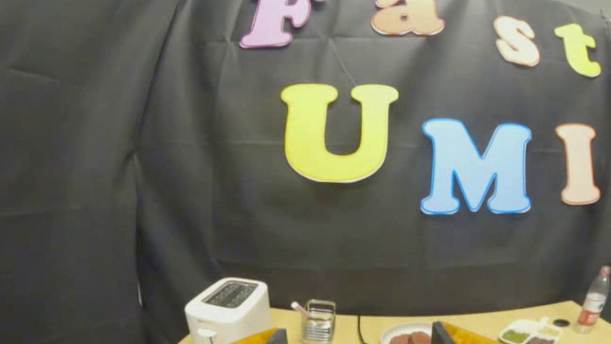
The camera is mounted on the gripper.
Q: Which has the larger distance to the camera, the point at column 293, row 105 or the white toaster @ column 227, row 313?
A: the point at column 293, row 105
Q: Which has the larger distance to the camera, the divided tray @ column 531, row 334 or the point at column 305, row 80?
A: the point at column 305, row 80
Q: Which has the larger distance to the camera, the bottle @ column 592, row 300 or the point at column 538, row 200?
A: the point at column 538, row 200
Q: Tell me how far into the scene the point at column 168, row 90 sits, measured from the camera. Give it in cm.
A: 98.6 cm
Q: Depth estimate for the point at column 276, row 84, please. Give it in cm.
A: 93.3 cm
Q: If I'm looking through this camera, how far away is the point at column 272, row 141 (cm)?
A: 91.4 cm
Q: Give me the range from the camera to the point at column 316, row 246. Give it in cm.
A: 87.0 cm
